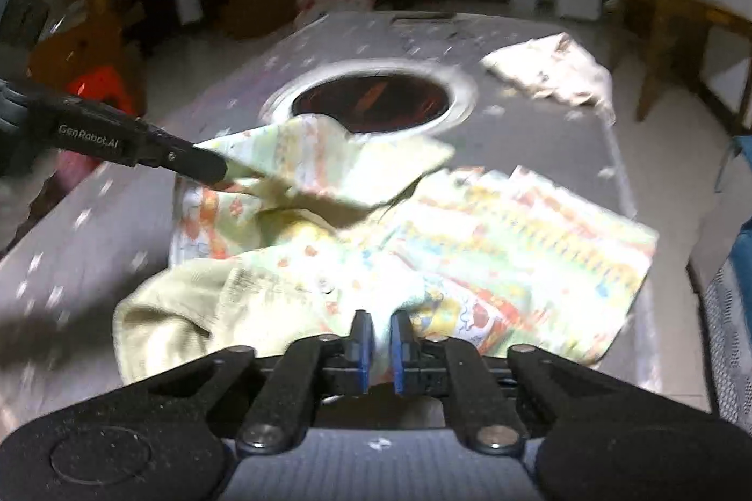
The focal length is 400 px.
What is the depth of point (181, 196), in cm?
24.4
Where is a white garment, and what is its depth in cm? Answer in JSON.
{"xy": [554, 65], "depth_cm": 55.2}
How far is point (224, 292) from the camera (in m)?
0.165
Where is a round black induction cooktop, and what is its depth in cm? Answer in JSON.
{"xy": [363, 102], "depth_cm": 56.3}
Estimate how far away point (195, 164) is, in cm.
22.2
